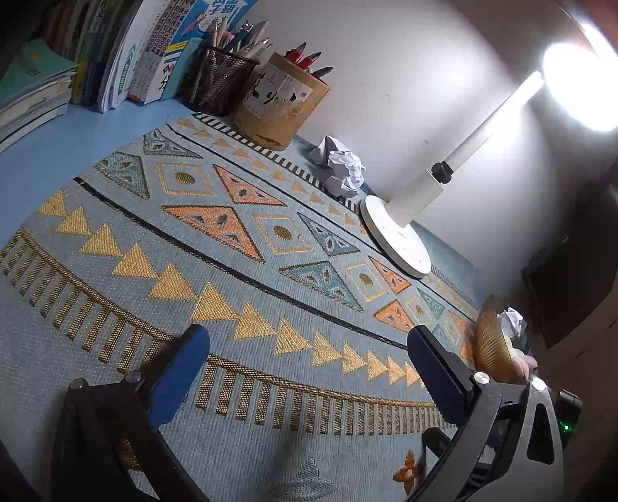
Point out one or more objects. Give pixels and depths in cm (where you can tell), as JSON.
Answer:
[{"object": "wooden pen holder", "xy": [279, 100], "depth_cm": 24.3}, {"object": "books", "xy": [127, 58]}]

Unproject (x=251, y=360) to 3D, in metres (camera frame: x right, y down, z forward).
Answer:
(-0.031, 0.058, 0.122)

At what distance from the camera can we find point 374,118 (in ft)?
1.075

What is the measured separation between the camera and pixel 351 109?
1.056 ft

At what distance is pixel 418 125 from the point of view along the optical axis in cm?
32.2

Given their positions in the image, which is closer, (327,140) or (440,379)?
(440,379)

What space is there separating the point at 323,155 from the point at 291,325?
0.274 metres

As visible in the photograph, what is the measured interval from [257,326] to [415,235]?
351 mm

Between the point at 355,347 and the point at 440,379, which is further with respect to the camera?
the point at 355,347

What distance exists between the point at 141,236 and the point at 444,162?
1.278ft

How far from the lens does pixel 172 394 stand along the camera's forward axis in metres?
0.064

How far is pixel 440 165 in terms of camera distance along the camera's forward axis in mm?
304

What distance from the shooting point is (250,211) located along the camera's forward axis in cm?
19.9

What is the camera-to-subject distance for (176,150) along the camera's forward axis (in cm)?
18.7

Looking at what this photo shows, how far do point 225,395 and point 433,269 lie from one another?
1.370 ft

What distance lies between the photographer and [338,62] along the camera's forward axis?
0.887 feet

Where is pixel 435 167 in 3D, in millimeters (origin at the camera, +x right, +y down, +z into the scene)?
(204, -143, 313)

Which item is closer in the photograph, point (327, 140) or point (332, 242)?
point (332, 242)
